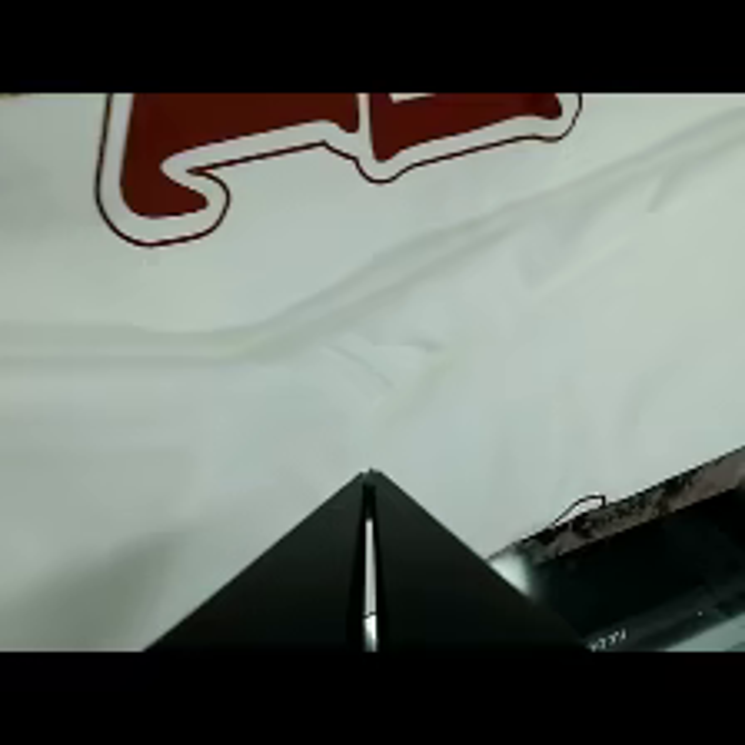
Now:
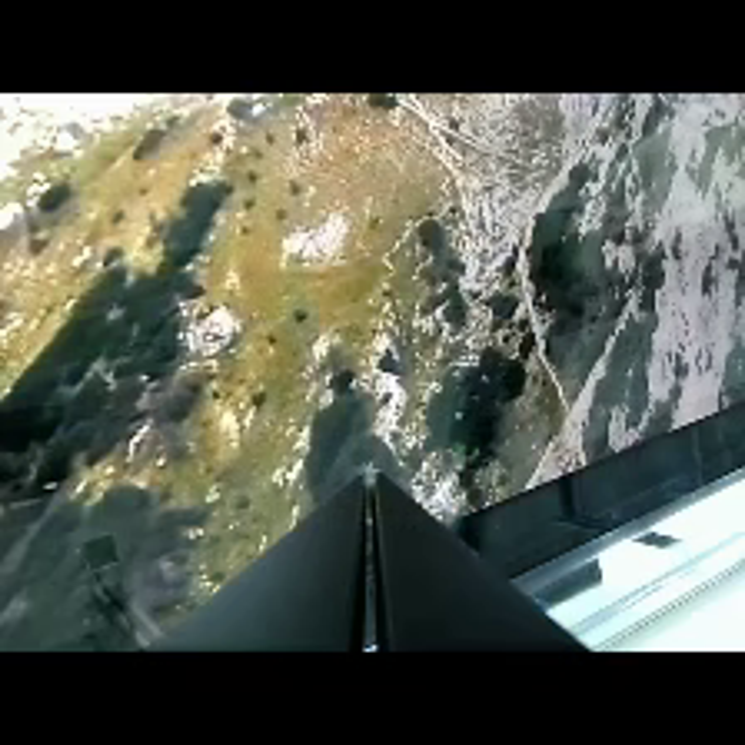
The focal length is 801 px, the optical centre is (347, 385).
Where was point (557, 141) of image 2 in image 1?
out of view
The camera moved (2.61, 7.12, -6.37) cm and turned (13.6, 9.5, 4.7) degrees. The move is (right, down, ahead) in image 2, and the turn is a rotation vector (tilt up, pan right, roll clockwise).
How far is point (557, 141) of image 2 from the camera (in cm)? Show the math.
Match in image 1: out of view, so can't triangulate
Depth: about 39.2 cm
